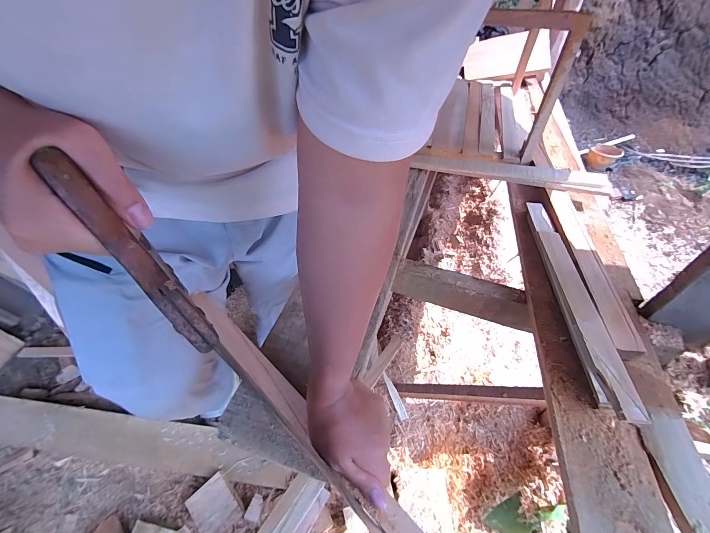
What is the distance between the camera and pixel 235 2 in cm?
15.6

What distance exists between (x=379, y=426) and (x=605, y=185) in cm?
63.5

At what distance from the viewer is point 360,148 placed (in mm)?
208

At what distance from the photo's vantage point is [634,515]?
0.315m

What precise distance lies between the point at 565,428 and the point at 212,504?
0.822 m

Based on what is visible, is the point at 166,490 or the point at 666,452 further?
the point at 166,490

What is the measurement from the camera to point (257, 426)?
0.384 meters

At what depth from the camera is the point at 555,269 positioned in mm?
504

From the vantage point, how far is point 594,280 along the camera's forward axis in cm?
48.6

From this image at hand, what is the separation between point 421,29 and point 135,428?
1.171 m

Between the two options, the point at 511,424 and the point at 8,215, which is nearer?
the point at 8,215

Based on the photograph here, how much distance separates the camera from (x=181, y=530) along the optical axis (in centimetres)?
76.0

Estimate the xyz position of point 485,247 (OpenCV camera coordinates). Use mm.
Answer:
(475, -68, 1107)

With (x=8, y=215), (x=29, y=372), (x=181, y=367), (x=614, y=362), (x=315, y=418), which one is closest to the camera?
(x=8, y=215)

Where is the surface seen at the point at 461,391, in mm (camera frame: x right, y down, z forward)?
(254, 297, 722)

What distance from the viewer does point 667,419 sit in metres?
0.367

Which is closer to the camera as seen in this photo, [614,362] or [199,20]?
[199,20]

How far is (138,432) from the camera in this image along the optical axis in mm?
889

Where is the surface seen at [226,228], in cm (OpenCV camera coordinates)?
(-17.8, -5.3, 42.1)

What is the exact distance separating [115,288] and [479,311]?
55.7cm

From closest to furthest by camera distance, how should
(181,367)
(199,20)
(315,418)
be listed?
(199,20), (315,418), (181,367)

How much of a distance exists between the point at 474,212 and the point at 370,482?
111.0cm

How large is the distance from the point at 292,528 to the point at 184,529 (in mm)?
341
